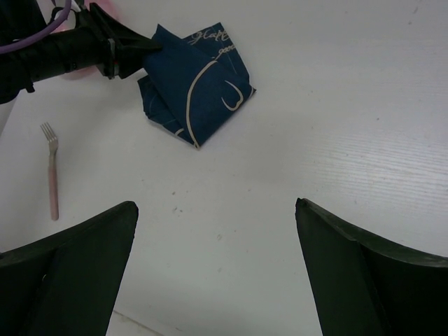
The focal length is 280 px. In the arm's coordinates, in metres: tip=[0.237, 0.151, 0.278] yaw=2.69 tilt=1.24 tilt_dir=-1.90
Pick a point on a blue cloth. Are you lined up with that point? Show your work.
Blue cloth: pixel (197, 84)
Where the gripper would land, going straight down: (288, 242)
Gap right in the picture ≈ -0.112 m
Gap up in the picture ≈ 0.243 m
Picture right, in the arm's axes = (cos(yaw), sin(yaw)) = (cos(2.69), sin(2.69)) = (-0.900, 0.436)
Picture up, in the arm's axes = (-sin(yaw), cos(yaw)) = (-0.436, -0.900)
Move = gap right × picture right + gap up × picture up = -0.112 × (-0.900, 0.436) + 0.243 × (-0.436, -0.900) = (-0.005, -0.268) m
Goal = tip + move = (0.237, 0.151) + (-0.005, -0.268) = (0.232, -0.117) m
Length of the move = √((-0.005)² + (-0.268)²) = 0.268 m
Lined up (within 0.02 m)? 0.268 ≥ 0.02, so no
